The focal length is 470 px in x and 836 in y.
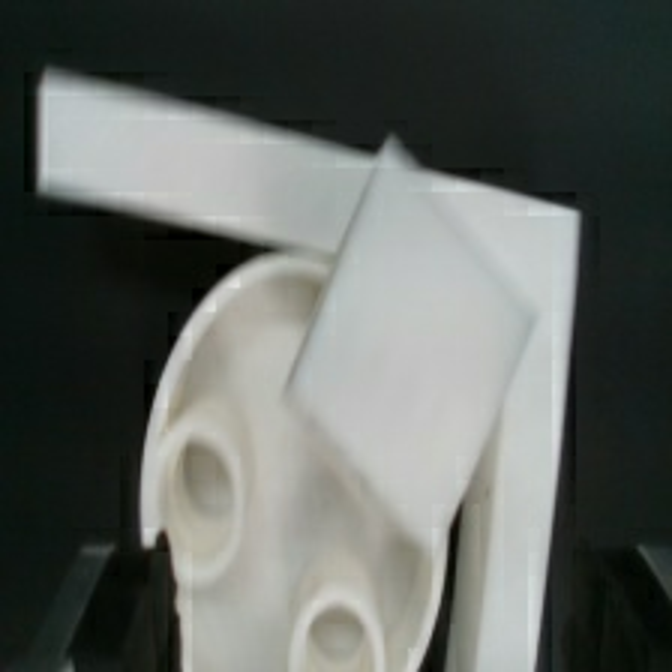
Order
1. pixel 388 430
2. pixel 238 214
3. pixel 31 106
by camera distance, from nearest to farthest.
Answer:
1. pixel 388 430
2. pixel 238 214
3. pixel 31 106

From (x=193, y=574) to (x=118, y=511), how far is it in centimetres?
5.0

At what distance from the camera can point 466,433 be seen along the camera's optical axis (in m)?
0.102

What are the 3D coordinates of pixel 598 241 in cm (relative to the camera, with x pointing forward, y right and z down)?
(18.5, 10.0, -2.0)

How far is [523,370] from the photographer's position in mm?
158

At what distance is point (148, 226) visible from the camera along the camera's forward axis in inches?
6.99

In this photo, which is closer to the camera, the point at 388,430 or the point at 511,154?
the point at 388,430

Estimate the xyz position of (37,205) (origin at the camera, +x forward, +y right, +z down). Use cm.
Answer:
(17.6, -11.2, -2.6)

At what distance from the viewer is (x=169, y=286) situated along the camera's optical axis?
7.06 inches

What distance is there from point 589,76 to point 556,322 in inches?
2.47

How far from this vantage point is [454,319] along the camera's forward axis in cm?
10.1

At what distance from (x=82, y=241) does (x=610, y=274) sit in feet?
0.662

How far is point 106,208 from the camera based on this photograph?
0.580ft

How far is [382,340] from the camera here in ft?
0.334

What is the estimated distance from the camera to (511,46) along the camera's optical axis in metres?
0.180

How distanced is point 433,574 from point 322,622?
0.148 feet

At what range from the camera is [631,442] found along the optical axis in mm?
190

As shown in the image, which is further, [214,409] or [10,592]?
[10,592]

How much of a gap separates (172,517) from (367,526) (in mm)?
69

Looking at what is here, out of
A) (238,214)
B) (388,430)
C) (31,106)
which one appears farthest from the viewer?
(31,106)

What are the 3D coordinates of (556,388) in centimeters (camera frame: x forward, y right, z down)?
(15.8, 7.2, 1.1)

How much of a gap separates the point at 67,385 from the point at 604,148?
0.211 meters

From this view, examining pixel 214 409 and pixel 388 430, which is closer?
pixel 388 430
